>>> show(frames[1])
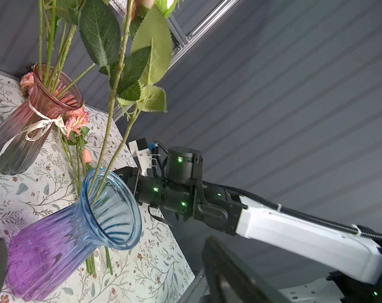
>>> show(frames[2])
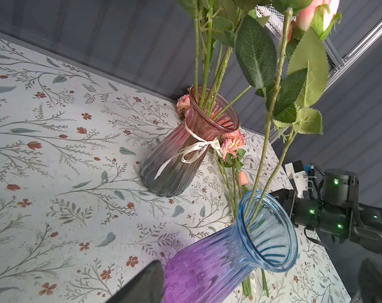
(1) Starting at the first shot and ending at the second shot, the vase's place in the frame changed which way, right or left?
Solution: Right
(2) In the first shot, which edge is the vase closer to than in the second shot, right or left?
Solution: Left
